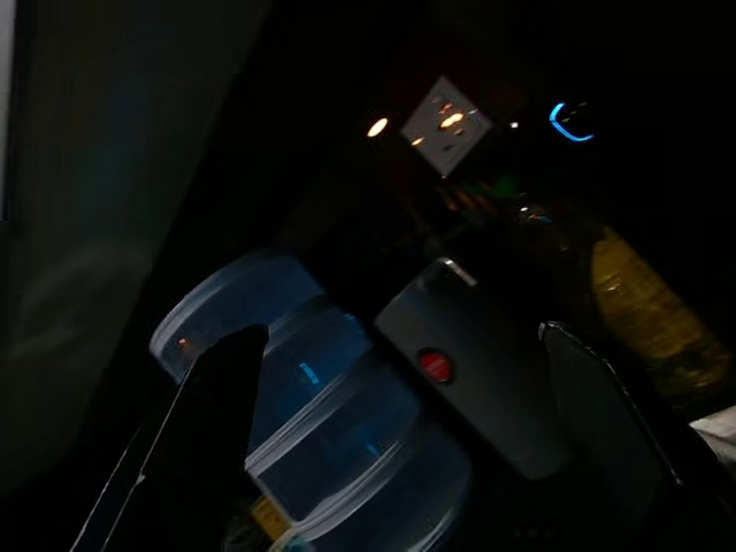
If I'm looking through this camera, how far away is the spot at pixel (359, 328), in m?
Roughly 0.672 m from the viewpoint.
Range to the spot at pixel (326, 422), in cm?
Roughly 57.5 cm from the viewpoint.
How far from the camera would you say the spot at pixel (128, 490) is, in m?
I'd estimate 0.062 m.
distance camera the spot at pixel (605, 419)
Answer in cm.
7.8 cm or so.
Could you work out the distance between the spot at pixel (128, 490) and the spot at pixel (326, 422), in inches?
The distance is about 21.4 in.
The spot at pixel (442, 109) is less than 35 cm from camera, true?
No.
